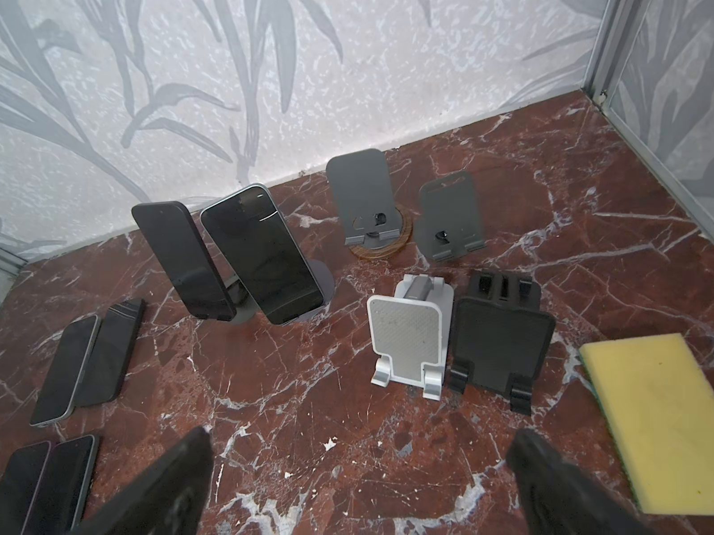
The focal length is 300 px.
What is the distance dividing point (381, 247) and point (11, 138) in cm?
61.5

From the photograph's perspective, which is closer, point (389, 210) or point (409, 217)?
point (389, 210)

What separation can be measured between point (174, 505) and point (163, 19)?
508mm

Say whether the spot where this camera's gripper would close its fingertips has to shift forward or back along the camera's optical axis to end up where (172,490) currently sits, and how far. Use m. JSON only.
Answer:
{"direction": "back", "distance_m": 0.020}

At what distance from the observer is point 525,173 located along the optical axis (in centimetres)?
40.1

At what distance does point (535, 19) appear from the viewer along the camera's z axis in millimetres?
412

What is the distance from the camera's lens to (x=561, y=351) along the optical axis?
0.29 m

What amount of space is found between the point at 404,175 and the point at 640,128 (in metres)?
0.33

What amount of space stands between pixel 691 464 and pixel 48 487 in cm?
64.1

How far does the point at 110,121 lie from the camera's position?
47.7cm

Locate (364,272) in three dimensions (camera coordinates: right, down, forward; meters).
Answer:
(0.010, 0.007, 0.398)

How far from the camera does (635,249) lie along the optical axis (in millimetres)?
313

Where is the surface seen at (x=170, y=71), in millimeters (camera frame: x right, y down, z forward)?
(-265, -260, 430)

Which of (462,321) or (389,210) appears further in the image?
(389,210)

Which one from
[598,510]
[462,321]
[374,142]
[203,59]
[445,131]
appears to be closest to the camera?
[598,510]

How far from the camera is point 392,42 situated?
42.2 centimetres

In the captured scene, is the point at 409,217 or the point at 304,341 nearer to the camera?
the point at 304,341

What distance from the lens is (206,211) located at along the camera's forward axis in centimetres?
28.8

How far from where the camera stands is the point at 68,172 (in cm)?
53.9

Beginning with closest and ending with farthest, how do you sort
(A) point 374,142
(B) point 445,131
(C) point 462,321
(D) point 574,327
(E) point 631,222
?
(C) point 462,321 → (D) point 574,327 → (E) point 631,222 → (B) point 445,131 → (A) point 374,142

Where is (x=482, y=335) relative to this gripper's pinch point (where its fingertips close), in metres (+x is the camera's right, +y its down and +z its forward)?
(0.104, 0.002, 0.155)

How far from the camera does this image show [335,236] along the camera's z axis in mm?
443

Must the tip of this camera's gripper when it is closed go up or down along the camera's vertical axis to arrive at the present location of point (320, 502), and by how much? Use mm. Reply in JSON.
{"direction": "down", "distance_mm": 156}

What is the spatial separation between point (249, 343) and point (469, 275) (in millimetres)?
287

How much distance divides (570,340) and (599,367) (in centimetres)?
3.8

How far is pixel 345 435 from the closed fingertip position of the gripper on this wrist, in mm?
239

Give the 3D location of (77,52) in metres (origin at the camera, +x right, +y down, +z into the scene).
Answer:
(-0.372, -0.269, 0.404)
